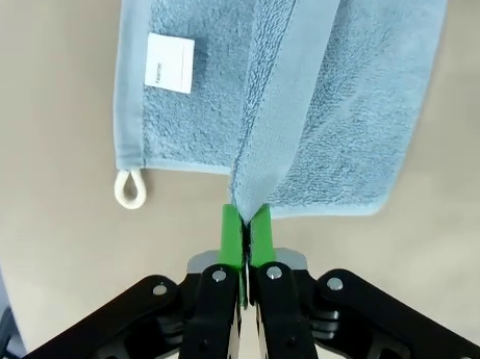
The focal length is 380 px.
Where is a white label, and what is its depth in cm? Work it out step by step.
Position in the image: (172, 62)
Opposite edges: (167, 89), (171, 36)
Span in the image = sqrt((171 - 167)^2 + (89 - 36)^2) = 53 px
True span: about 3.2 cm
Distance = focal length * true span / span in the image = 380 * 3.2 / 53 = 22.9 cm
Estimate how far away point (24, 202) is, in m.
0.256
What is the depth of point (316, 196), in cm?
25.3
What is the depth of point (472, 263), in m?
0.284
